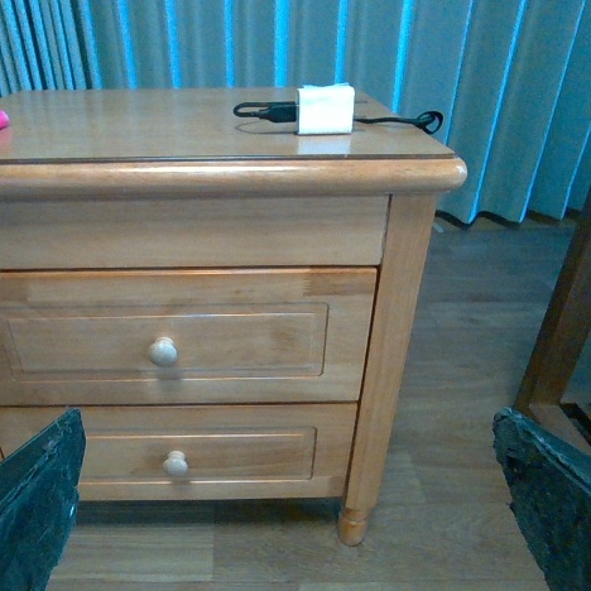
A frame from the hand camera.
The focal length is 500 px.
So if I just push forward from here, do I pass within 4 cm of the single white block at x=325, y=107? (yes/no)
No

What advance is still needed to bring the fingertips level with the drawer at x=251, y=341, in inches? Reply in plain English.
Looking down the gripper's axis, the fingertips are behind the drawer at x=251, y=341 by 12.0 in.

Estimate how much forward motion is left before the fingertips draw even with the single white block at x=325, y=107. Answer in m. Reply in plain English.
The single white block at x=325, y=107 lies ahead of the gripper tips, along the gripper axis, by 0.373 m.

